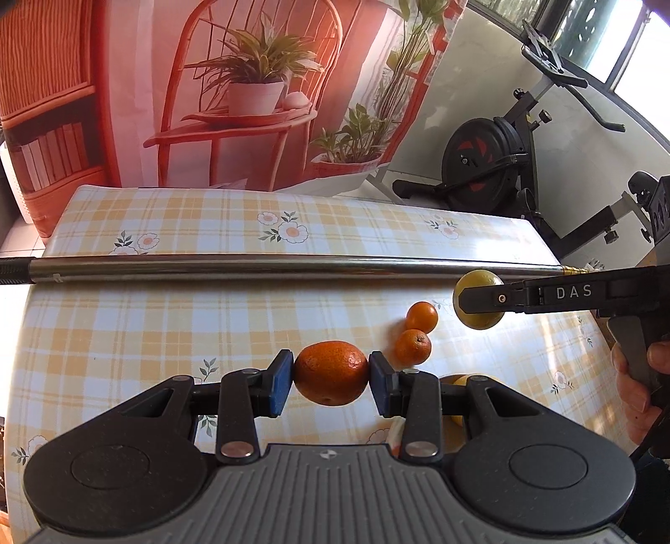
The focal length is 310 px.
pixel (515, 344) distance to camera	37.5 cm.
proximity winner pixel (120, 288) vs pixel (115, 141)	Pixel (120, 288).
depth reading for pixel (227, 507)	4.1 cm.
direct distance pixel (166, 400)–pixel (515, 344)	42.9 cm.
measured depth of pixel (166, 400)	8.3 cm.
extra depth of pixel (454, 44) over pixel (172, 324)	72.9 cm.
point-to-point distance pixel (115, 141)–pixel (454, 44)	136.2 cm.
